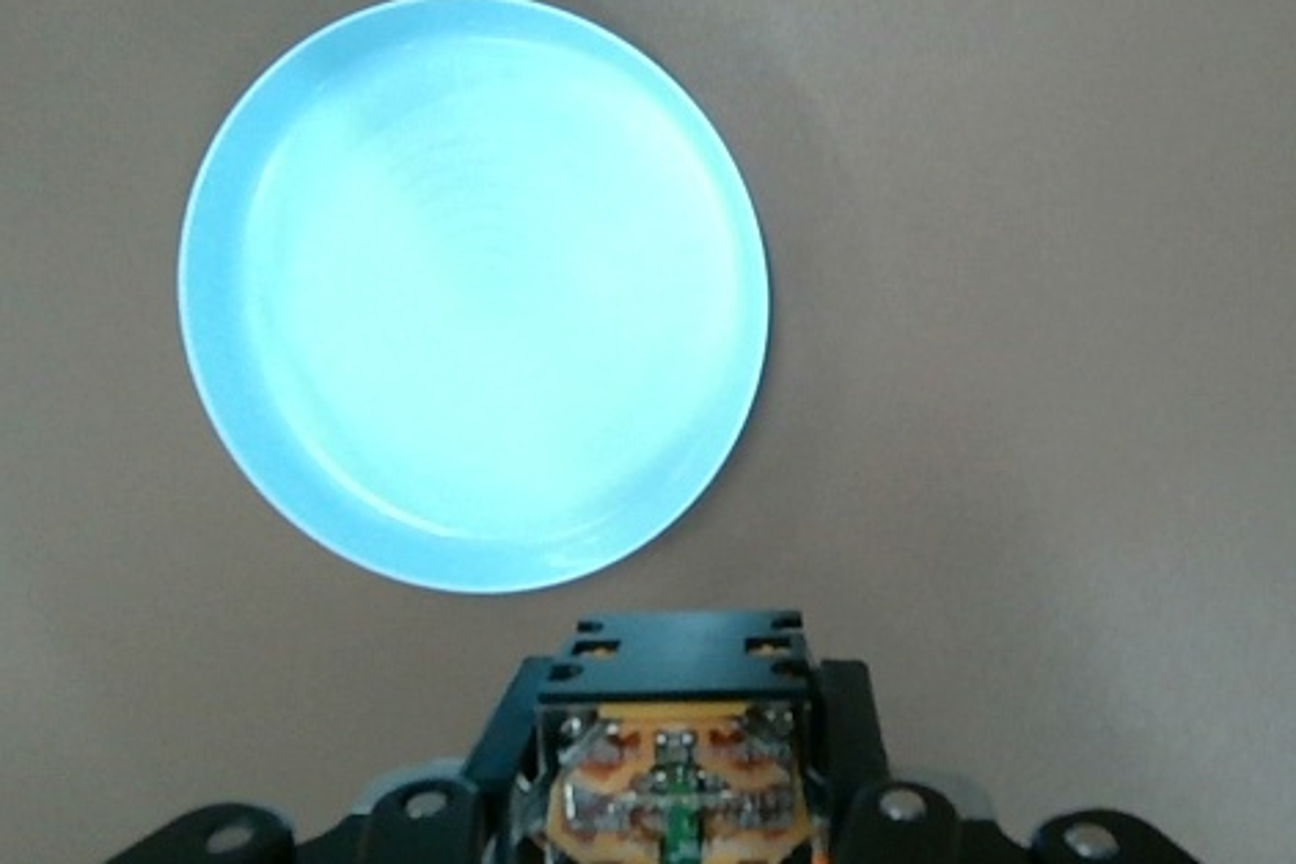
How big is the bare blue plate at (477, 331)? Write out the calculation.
Real size: about 18.9 cm
Edge pixels: (259, 79), (687, 507)
Apparent size = sqrt((687 - 259)^2 + (507 - 79)^2) = 605 px
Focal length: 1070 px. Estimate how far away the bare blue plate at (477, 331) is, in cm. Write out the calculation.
Distance = focal length * real size / apparent size = 1070 * 18.9 / 605 = 33.4 cm
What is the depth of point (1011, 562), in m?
0.351
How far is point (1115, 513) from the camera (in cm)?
34.7
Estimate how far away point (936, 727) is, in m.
0.359
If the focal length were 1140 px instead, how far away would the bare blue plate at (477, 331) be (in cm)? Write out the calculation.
Distance = focal length * real size / apparent size = 1140 * 18.9 / 605 = 35.6 cm
